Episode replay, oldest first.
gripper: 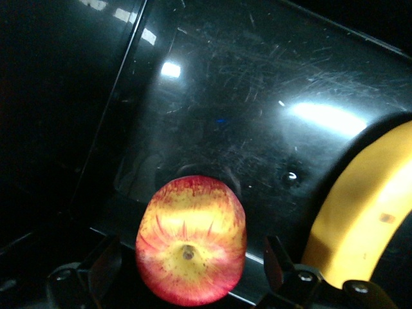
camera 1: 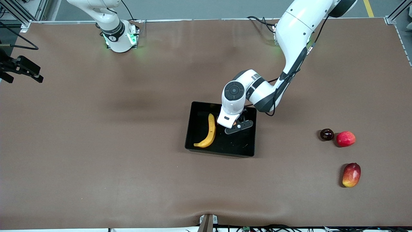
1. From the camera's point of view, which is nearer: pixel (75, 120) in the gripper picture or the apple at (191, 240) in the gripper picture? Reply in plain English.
That's the apple at (191, 240) in the gripper picture.
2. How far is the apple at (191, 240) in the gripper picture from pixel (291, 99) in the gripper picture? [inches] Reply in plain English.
roughly 4.7 inches
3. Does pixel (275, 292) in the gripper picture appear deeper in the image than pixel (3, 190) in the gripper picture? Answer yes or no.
no
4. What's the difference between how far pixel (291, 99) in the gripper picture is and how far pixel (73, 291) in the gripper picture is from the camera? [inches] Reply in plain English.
Roughly 3.3 inches farther from the camera.
